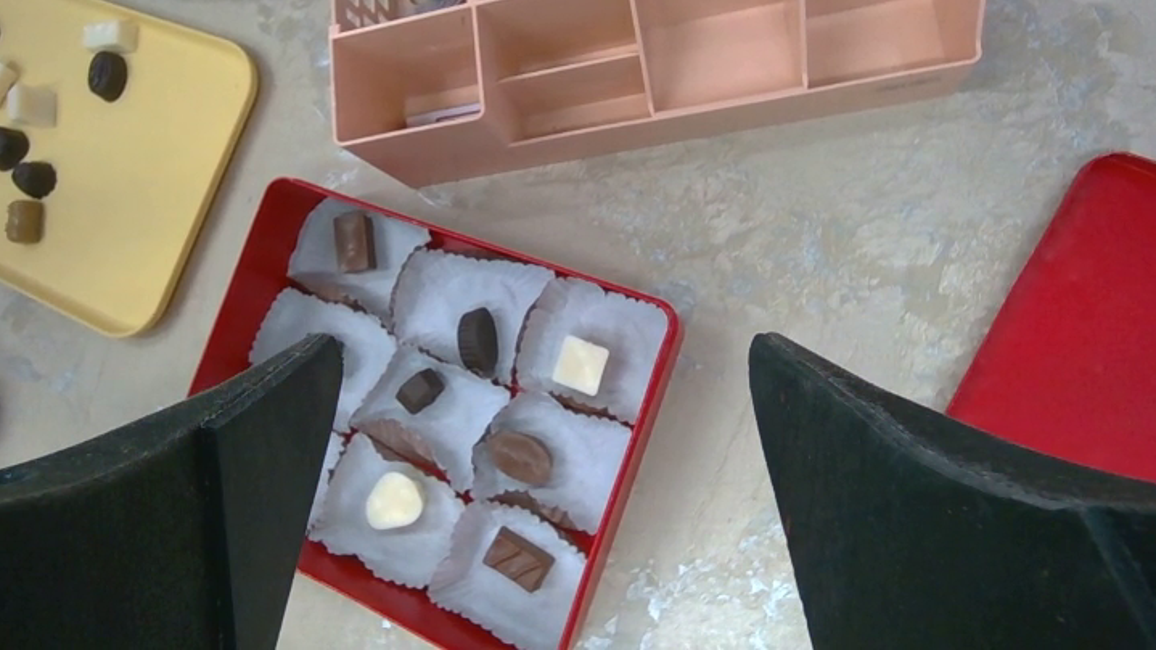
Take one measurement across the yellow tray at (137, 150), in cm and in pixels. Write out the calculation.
Physical span: about 22.5 cm
Edge pixels: (0, 280), (125, 8)
Span in the image = sqrt((125 - 0)^2 + (280 - 8)^2) = 299 px
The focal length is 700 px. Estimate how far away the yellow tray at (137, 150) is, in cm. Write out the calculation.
Distance = focal length * physical span / span in the image = 700 * 22.5 / 299 = 52.7 cm
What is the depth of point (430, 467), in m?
0.404
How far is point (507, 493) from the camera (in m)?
0.389
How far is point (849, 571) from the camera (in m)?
0.101
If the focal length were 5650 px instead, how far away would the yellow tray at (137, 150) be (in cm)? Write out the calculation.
Distance = focal length * physical span / span in the image = 5650 * 22.5 / 299 = 425.2 cm
